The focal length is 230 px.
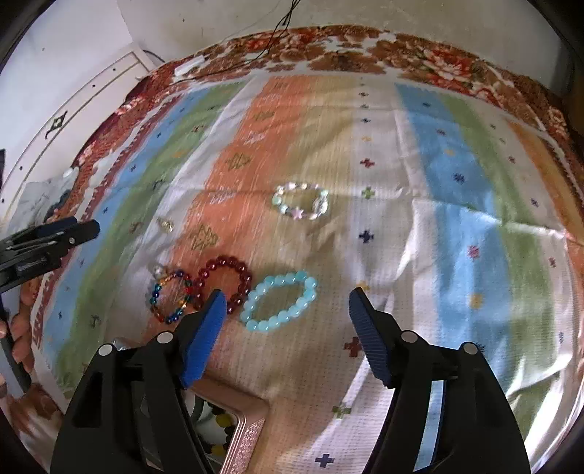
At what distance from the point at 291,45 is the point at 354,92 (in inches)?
16.99

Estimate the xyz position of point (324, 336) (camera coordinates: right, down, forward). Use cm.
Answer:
(3.0, 8.8, 18.9)

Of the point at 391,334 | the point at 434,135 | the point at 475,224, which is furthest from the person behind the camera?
the point at 434,135

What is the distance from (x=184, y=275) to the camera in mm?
240

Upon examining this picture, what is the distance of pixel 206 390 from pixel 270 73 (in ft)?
2.247

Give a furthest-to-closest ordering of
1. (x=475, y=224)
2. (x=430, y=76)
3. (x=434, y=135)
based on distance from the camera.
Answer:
(x=430, y=76), (x=434, y=135), (x=475, y=224)

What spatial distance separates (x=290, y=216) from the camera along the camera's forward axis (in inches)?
10.21

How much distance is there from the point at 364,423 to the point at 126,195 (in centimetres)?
49.2

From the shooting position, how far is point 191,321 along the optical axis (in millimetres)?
87

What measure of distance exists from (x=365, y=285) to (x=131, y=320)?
27.9 cm

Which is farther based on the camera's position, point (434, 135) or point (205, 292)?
point (434, 135)

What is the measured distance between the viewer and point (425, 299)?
0.186 meters

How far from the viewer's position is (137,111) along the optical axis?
0.573 meters

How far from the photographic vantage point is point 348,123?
1.091 feet

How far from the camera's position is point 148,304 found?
22.5 cm

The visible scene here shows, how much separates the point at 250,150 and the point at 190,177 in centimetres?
10.6

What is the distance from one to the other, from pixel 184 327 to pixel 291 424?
0.479ft

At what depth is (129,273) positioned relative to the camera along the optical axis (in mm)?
249

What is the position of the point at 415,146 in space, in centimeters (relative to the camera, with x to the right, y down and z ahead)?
(19.3, -14.4, 28.7)

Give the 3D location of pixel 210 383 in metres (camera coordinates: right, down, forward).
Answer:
(-0.072, 0.128, 0.160)

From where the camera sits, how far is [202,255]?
0.830 feet

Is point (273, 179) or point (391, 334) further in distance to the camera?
point (273, 179)

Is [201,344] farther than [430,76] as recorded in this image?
No
